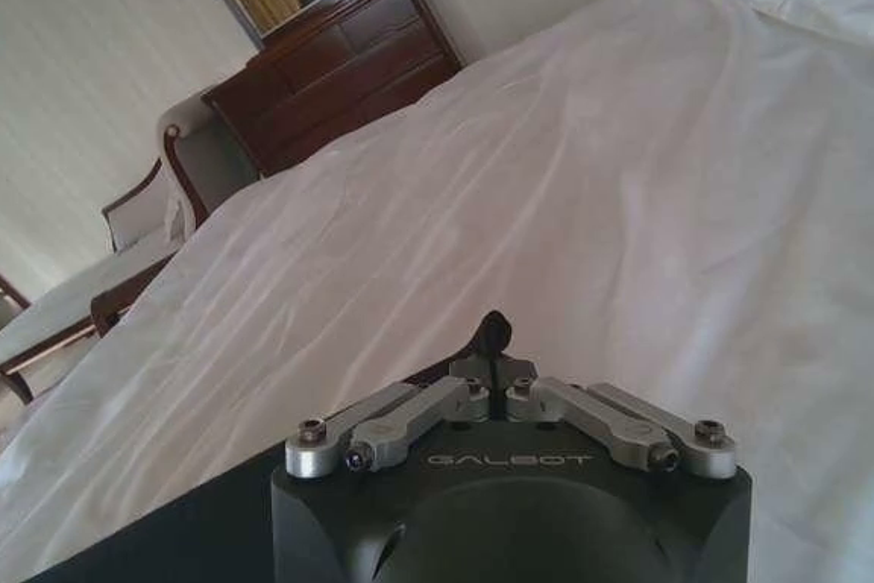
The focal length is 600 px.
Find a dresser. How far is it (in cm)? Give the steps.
Location: (364, 58)
Opposite edges: (229, 127), (435, 19)
Apparent size = sqrt((435 - 229)^2 + (127 - 19)^2) = 233 px
Physical size: about 114.3 cm
Depth = focal length * physical size / apparent size = 600 * 114.3 / 233 = 294.3 cm
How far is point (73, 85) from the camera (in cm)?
329.0
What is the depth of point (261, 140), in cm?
296.5
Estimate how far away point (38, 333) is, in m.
3.121
